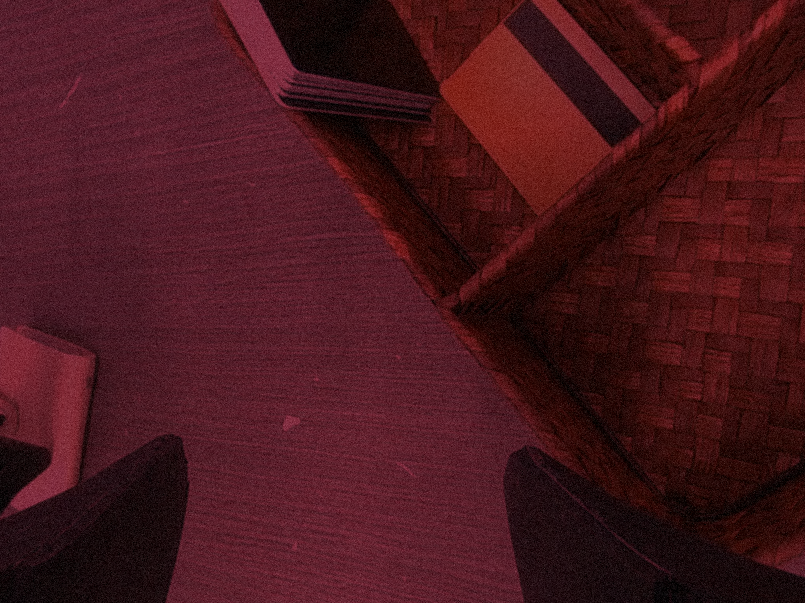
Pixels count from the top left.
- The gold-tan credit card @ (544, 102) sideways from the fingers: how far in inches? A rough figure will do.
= 3 to the right
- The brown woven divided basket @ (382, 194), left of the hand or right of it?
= right
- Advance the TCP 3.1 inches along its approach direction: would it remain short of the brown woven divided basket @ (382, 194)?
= Yep
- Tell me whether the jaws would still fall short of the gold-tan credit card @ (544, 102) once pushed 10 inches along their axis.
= Nope
